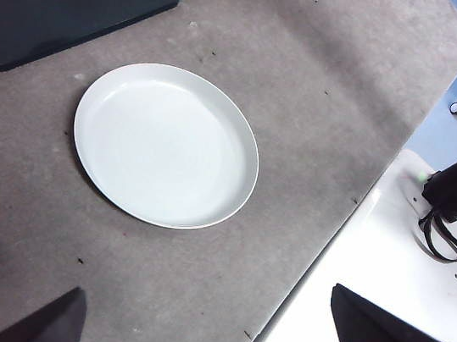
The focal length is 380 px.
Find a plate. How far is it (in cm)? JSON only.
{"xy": [165, 144], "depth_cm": 39.2}
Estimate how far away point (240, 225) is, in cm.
39.1
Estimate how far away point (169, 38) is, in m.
0.460
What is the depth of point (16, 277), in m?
0.295
